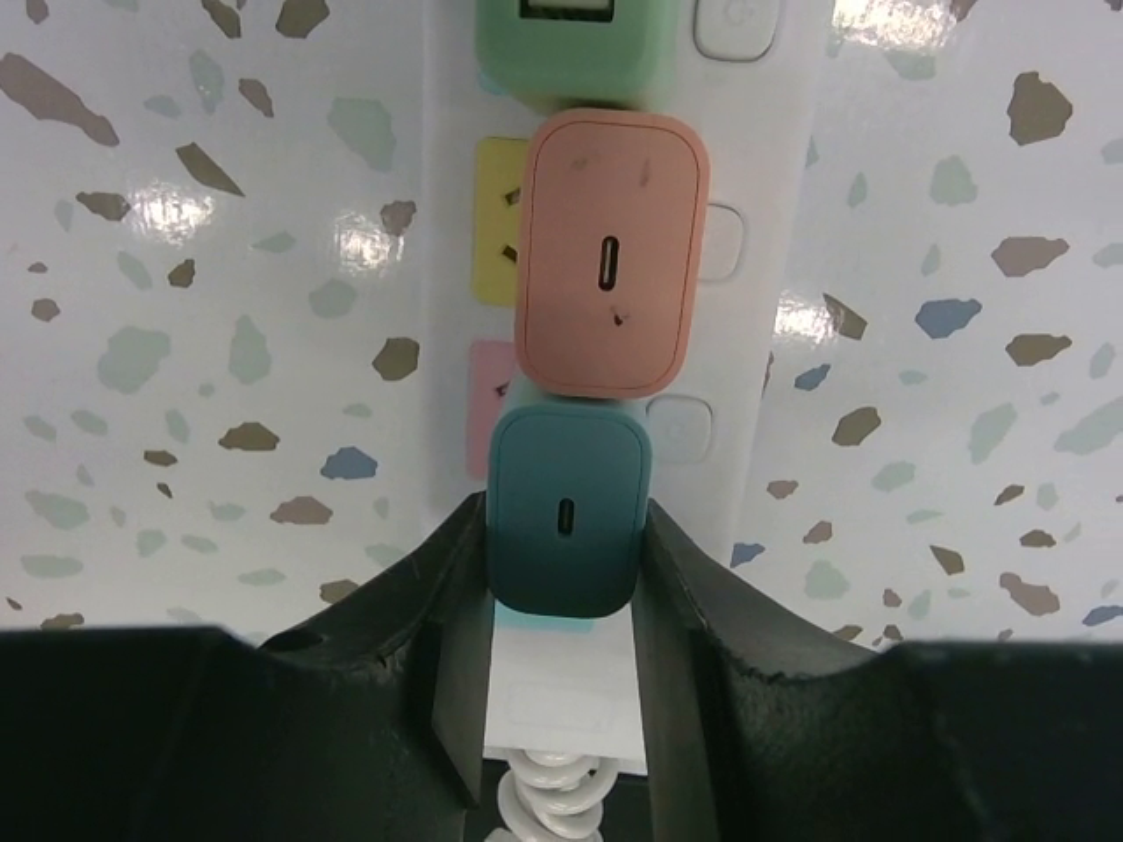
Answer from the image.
### If I'm looking through this camera, how far away is the teal plug at (571,460)? Reply in plain English.
The z-distance from the camera to the teal plug at (571,460) is 114 millimeters.

### Tell me the width of the teal plug at (571,460) in the real world. Reply in plain English.
The real-world width of the teal plug at (571,460) is close to 27 millimeters.

